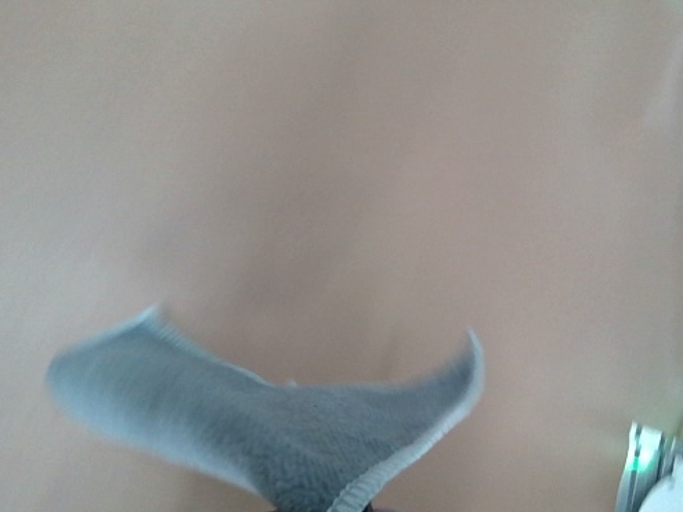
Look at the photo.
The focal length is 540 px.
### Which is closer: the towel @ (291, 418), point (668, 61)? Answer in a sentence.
Depth-wise, of the towel @ (291, 418) and point (668, 61), the nearer is the towel @ (291, 418).

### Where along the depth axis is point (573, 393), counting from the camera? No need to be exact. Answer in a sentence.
By my estimate, point (573, 393) is 51 cm from the camera.

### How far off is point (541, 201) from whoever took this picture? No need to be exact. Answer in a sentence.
The scene depth at point (541, 201) is 52 cm.

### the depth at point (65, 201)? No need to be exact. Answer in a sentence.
The image puts point (65, 201) at a depth of 38 cm.

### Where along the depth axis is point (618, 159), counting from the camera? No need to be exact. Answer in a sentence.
The depth of point (618, 159) is 57 cm.

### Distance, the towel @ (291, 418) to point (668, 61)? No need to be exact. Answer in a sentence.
Going straight from the towel @ (291, 418) to point (668, 61) covers 67 cm.

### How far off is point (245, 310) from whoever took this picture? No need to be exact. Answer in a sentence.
Point (245, 310) appears at a camera distance of 41 cm.

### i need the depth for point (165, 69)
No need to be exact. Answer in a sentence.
The estimated depth of point (165, 69) from the camera is 41 cm.

